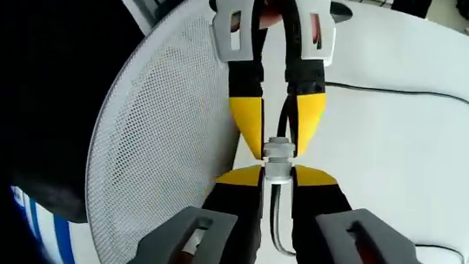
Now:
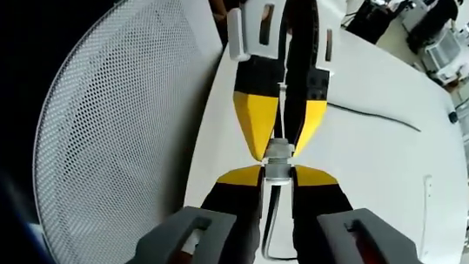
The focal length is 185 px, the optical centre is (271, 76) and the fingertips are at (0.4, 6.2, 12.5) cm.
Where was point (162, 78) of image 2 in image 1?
[200, 89]
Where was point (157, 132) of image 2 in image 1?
[201, 137]
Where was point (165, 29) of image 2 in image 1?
[196, 44]
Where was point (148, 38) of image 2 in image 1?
[181, 56]
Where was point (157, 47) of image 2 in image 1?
[191, 62]
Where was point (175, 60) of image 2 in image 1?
[208, 71]
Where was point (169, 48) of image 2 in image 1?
[201, 61]
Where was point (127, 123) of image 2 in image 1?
[171, 132]
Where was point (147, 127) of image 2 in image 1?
[190, 134]
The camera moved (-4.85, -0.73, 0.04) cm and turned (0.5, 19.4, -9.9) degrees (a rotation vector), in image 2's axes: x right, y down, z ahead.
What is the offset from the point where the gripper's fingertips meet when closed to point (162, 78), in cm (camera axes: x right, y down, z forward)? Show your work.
In image 1: (200, 89)
Lens distortion: too large to triangulate
Depth ≈ 20.9 cm
Right of the camera ≈ -14.2 cm
Down from the camera ≈ 0.3 cm
Offset = (right, down, depth) - fingertips = (-14.2, 0.3, 20.9) - (0.4, 6.2, 12.5) = (-14.6, -5.9, 8.4) cm
Between the fingers? no
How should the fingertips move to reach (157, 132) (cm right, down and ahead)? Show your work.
In image 1: (201, 137)
Lens distortion: too large to triangulate
Depth ≈ 19.9 cm
Right of the camera ≈ -14.8 cm
Down from the camera ≈ 7.3 cm
Offset = (right, down, depth) - fingertips = (-14.8, 7.3, 19.9) - (0.4, 6.2, 12.5) = (-15.2, 1.1, 7.4) cm
Between the fingers? no
